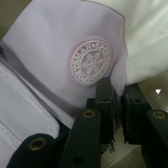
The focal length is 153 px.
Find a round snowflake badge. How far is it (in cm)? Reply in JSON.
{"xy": [91, 63], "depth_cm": 8.6}
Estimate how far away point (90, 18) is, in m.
0.09
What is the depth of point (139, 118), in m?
0.08
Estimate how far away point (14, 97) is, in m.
0.07
